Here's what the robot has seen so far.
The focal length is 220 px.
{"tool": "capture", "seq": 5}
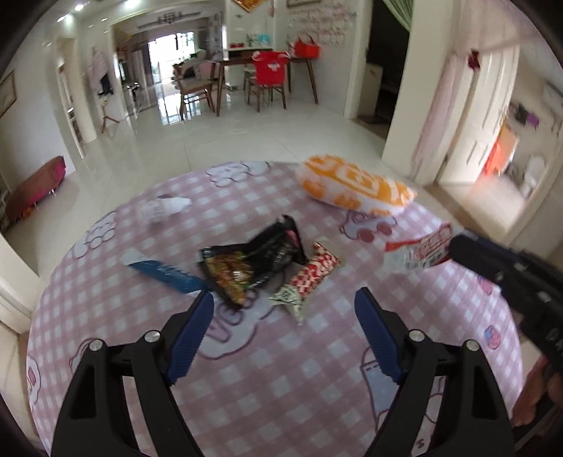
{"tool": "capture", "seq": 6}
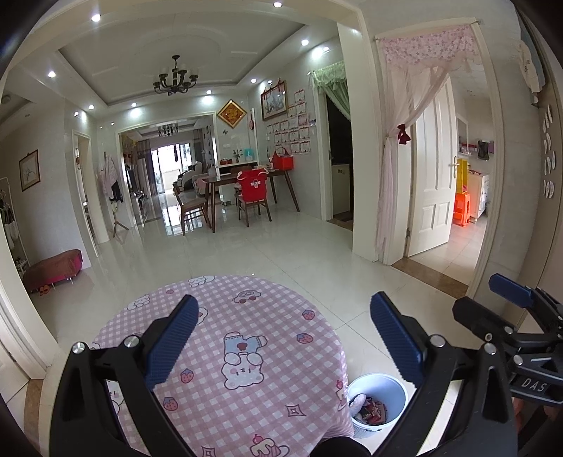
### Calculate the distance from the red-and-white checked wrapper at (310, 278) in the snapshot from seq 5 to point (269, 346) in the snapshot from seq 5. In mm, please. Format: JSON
{"result_mm": 59}

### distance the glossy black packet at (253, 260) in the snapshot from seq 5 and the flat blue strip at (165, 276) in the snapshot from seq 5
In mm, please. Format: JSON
{"result_mm": 74}

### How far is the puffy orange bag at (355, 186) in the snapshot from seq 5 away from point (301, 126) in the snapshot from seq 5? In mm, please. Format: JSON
{"result_mm": 2134}

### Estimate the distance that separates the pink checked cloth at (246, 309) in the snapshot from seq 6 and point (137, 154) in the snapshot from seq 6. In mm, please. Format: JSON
{"result_mm": 5436}

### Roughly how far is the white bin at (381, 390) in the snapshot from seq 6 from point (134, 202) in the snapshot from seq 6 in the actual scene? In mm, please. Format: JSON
{"result_mm": 5161}

